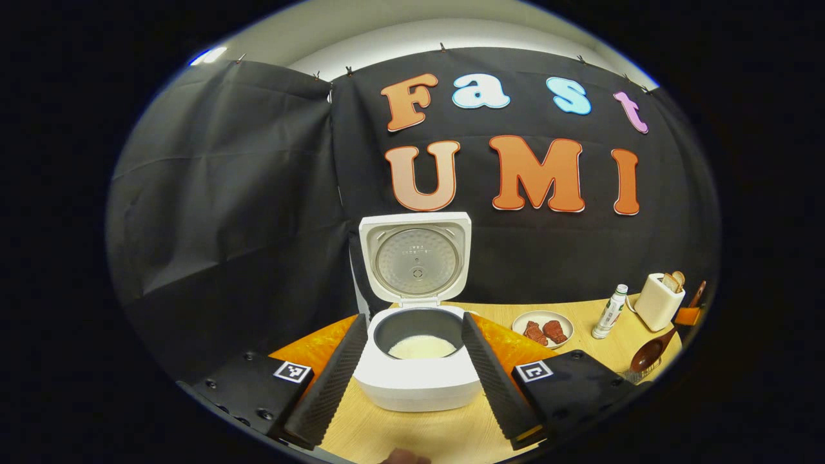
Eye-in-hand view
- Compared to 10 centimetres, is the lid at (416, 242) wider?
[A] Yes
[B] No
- A
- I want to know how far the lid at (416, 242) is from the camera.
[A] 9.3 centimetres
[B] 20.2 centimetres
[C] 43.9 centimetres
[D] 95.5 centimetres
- C
